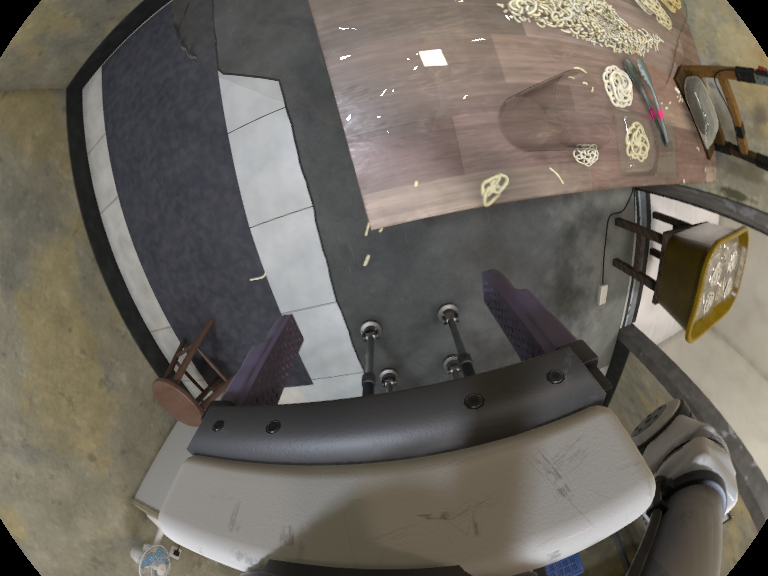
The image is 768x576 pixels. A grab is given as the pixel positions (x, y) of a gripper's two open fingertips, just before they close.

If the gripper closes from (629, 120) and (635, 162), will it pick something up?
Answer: Yes

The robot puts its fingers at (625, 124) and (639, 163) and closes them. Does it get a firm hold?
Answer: Yes

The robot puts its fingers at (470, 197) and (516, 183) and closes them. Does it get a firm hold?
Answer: Yes

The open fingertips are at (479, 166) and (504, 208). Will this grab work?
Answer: Yes

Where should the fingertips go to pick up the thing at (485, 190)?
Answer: [[485, 171], [500, 207]]

